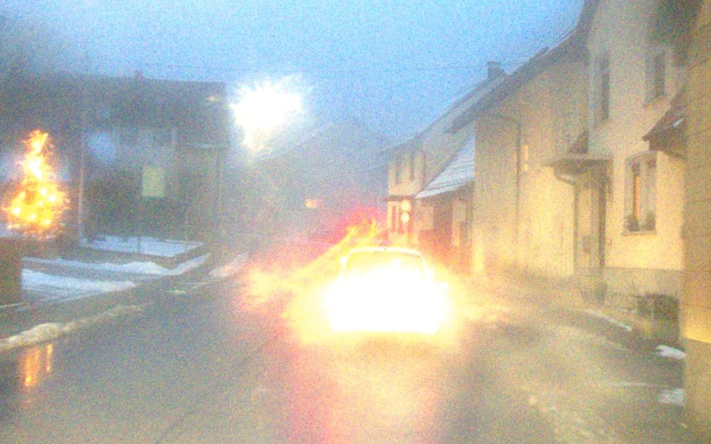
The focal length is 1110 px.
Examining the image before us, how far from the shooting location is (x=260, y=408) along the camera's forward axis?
10055 mm

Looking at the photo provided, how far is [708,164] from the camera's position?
28.0 ft

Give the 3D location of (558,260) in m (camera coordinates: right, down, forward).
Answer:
(5.92, 1.07, 32.21)

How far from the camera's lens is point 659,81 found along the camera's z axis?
24.2 meters

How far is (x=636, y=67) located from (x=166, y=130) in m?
44.1

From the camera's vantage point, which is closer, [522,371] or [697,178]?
[697,178]

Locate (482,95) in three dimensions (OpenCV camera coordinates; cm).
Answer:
(659, -627, 5737)

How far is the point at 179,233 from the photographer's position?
57.4 metres

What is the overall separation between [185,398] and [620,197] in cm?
1780

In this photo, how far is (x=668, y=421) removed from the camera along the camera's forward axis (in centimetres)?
923

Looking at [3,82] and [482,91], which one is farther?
[482,91]

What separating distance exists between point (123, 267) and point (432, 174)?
22.4 m

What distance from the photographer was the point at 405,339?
15.0 metres

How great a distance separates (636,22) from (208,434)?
19231 mm

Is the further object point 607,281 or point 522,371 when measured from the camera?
point 607,281

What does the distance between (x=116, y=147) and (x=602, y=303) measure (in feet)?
146

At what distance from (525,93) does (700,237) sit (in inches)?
1131

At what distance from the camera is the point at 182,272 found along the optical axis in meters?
38.6

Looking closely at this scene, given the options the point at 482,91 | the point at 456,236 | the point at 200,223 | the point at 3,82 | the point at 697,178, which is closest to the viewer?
the point at 697,178

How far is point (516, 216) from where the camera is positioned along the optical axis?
38042 mm

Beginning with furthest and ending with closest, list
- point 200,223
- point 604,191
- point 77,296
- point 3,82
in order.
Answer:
point 200,223, point 604,191, point 77,296, point 3,82

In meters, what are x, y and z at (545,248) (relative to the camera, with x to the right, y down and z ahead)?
(5.79, 0.78, 33.62)

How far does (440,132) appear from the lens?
56.9 m
